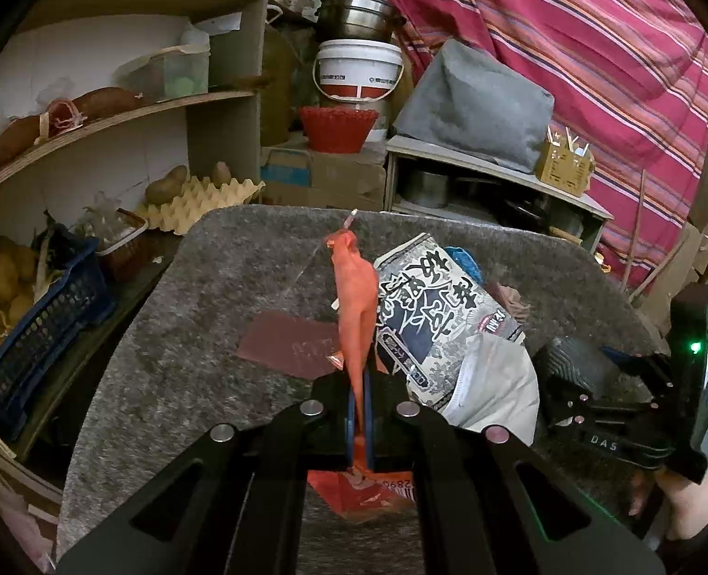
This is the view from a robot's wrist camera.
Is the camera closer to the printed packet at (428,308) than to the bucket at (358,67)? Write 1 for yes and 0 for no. 1
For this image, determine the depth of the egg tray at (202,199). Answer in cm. 61.3 cm
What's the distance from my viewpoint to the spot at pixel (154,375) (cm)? 19.5 cm
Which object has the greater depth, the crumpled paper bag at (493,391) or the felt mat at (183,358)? the felt mat
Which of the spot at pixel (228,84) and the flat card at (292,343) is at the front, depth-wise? the flat card at (292,343)
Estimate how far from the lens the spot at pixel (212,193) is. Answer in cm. 63.9 cm
